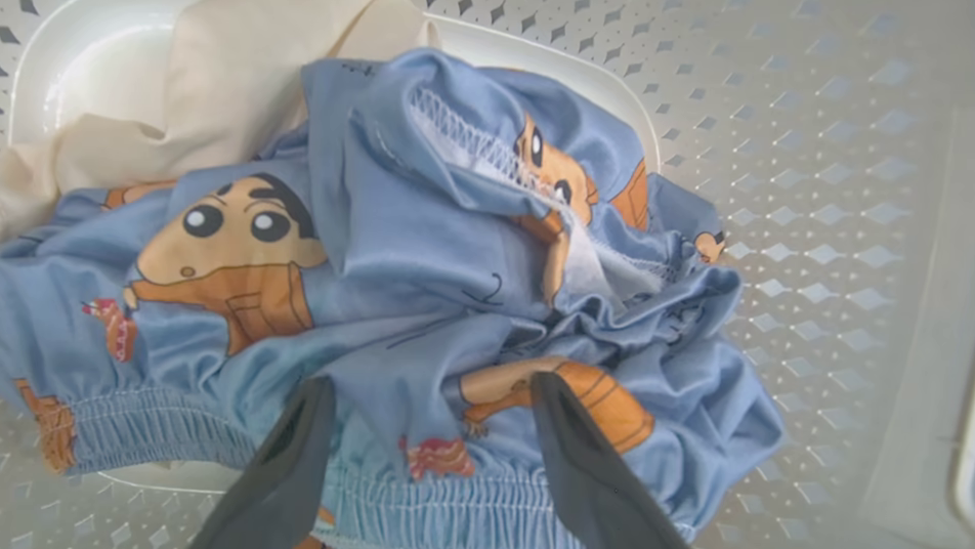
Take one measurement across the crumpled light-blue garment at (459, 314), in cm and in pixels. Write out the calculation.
Physical size: about 20.3 cm
Edges: (44, 452), (721, 228)
Size in pixels = sqrt((721 - 44)^2 + (452 - 228)^2) = 713 px
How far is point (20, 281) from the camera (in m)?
0.101
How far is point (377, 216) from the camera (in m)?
0.093
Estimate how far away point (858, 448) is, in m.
0.130
